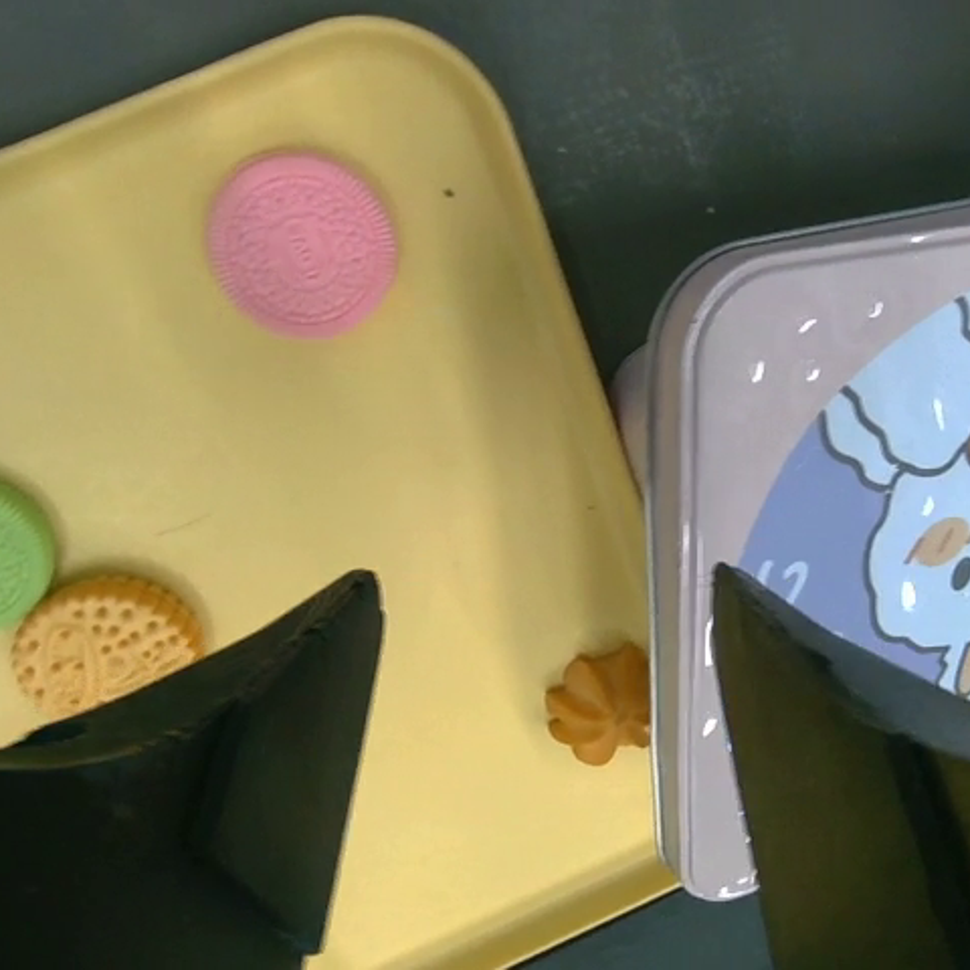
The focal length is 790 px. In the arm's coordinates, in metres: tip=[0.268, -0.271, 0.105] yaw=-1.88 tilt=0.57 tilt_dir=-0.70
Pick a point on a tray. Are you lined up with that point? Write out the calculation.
Tray: pixel (435, 449)
Spot straight below the gripper: (477, 458)
Offset right in the image ≈ -0.012 m
Offset up in the image ≈ 0.004 m
Image right, in the arm's axes = (cos(yaw), sin(yaw)) = (cos(-1.88), sin(-1.88)) = (-0.304, -0.953)
Image up, in the arm's axes = (-sin(yaw), cos(yaw)) = (0.953, -0.304)
Move = offset right · image right + offset up · image up = -0.012 · (-0.304, -0.953) + 0.004 · (0.953, -0.304) = (0.007, 0.010) m
Goal = tip + move = (0.268, -0.271) + (0.007, 0.010) = (0.275, -0.261) m
Distance to move = √(0.007² + 0.010²) = 0.012 m
Lined up (within 0.02 m)? 0.012 < 0.02, so yes
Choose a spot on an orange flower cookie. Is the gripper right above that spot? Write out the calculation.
Orange flower cookie: pixel (597, 708)
Spot straight below the gripper: (477, 458)
Offset right in the image ≈ 0.036 m
Offset up in the image ≈ -0.089 m
Image right, in the arm's axes = (cos(yaw), sin(yaw)) = (cos(-1.88), sin(-1.88)) = (-0.304, -0.953)
Image up, in the arm's axes = (-sin(yaw), cos(yaw)) = (0.953, -0.304)
Move = offset right · image right + offset up · image up = 0.036 · (-0.304, -0.953) + (-0.089) · (0.953, -0.304) = (-0.096, -0.007) m
Goal = tip + move = (0.268, -0.271) + (-0.096, -0.007) = (0.172, -0.278) m
Distance to move = √((-0.096)² + (-0.007)²) = 0.096 m
Lined up (within 0.02 m)? 0.096 ≥ 0.02, so no
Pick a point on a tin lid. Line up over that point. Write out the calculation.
Tin lid: pixel (912, 415)
Spot straight below the gripper: (477, 458)
Offset right in the image ≈ 0.083 m
Offset up in the image ≈ 0.026 m
Image right, in the arm's axes = (cos(yaw), sin(yaw)) = (cos(-1.88), sin(-1.88)) = (-0.304, -0.953)
Image up, in the arm's axes = (-sin(yaw), cos(yaw)) = (0.953, -0.304)
Move = offset right · image right + offset up · image up = 0.083 · (-0.304, -0.953) + 0.026 · (0.953, -0.304) = (0.000, -0.087) m
Goal = tip + move = (0.268, -0.271) + (0.000, -0.087) = (0.268, -0.358) m
Distance to move = √(0.000² + (-0.087)²) = 0.087 m
Lined up before moving (within 0.02 m)? 0.087 ≥ 0.02, so no
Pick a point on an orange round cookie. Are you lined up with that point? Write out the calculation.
Orange round cookie: pixel (104, 637)
Spot straight below the gripper: (477, 458)
Offset right in the image ≈ -0.103 m
Offset up in the image ≈ -0.038 m
Image right, in the arm's axes = (cos(yaw), sin(yaw)) = (cos(-1.88), sin(-1.88)) = (-0.304, -0.953)
Image up, in the arm's axes = (-sin(yaw), cos(yaw)) = (0.953, -0.304)
Move = offset right · image right + offset up · image up = -0.103 · (-0.304, -0.953) + (-0.038) · (0.953, -0.304) = (-0.005, 0.110) m
Goal = tip + move = (0.268, -0.271) + (-0.005, 0.110) = (0.263, -0.161) m
Distance to move = √((-0.005)² + 0.110²) = 0.110 m
Lined up (within 0.02 m)? 0.110 ≥ 0.02, so no
